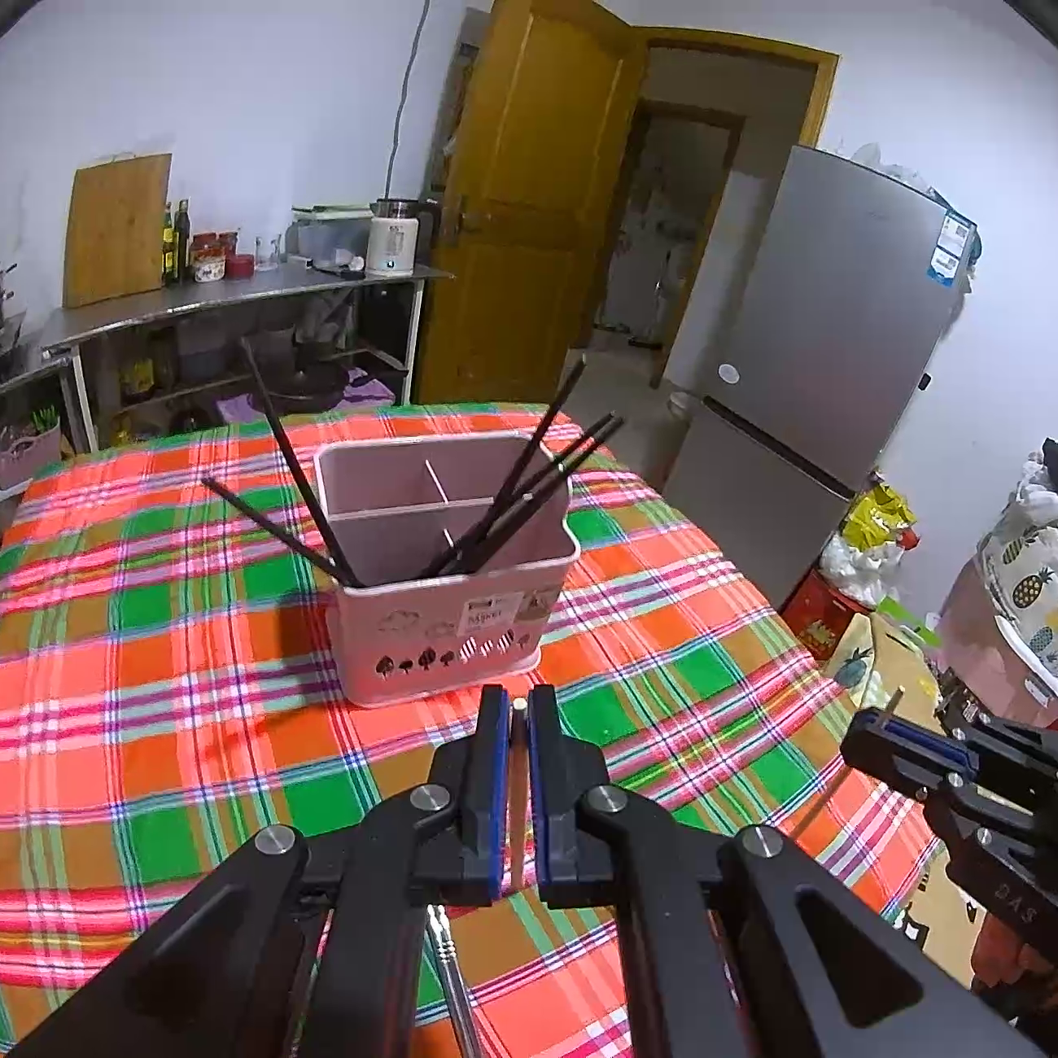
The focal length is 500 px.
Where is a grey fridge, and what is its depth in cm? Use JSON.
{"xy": [845, 310], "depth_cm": 86.0}
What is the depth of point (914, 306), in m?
0.735
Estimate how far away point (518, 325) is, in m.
1.840
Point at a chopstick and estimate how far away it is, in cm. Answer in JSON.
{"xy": [344, 574], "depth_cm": 24.4}
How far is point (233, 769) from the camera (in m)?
0.252
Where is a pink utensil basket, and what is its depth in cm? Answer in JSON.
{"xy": [398, 648], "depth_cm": 29.1}
